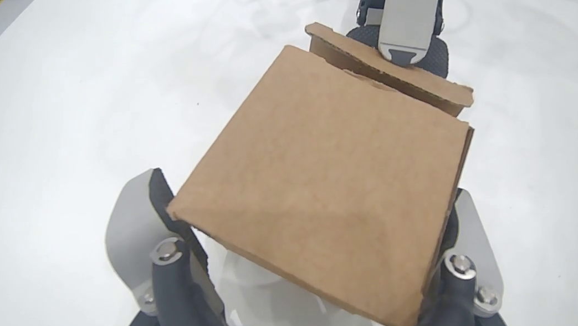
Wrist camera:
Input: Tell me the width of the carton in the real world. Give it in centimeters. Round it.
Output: Approx. 9 cm.
